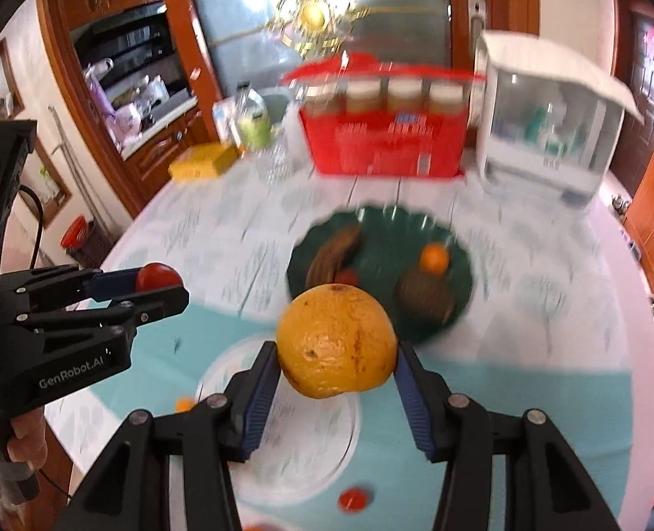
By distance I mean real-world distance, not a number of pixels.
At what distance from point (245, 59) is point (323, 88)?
362mm

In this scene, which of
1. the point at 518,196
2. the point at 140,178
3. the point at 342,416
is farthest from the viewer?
the point at 140,178

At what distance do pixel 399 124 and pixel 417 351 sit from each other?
0.341 meters

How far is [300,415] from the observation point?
0.265 m

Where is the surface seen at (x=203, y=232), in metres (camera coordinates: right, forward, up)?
(-0.235, 0.488, 0.063)

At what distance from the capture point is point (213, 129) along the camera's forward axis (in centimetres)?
69.6

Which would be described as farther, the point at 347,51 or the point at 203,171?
the point at 203,171

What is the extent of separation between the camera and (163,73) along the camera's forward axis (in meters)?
1.465

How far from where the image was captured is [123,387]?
0.305 m

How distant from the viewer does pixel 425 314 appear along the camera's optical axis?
275 millimetres

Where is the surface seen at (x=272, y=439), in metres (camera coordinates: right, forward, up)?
(-0.060, 0.251, -0.186)

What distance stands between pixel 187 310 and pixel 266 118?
0.473 m

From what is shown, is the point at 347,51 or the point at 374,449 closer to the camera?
the point at 374,449

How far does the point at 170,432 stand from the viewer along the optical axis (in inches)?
2.44

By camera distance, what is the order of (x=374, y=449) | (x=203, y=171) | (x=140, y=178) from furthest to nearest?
(x=140, y=178), (x=203, y=171), (x=374, y=449)

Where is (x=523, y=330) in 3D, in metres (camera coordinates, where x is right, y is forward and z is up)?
(0.244, 0.273, -0.079)

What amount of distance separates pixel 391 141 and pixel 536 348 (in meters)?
0.382

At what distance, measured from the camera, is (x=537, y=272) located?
0.317 m

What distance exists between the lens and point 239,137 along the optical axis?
0.632 metres

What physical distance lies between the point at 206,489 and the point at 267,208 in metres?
0.489

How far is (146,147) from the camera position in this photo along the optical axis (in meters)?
1.196

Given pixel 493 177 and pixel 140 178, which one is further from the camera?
pixel 140 178

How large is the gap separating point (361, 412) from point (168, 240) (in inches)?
18.77
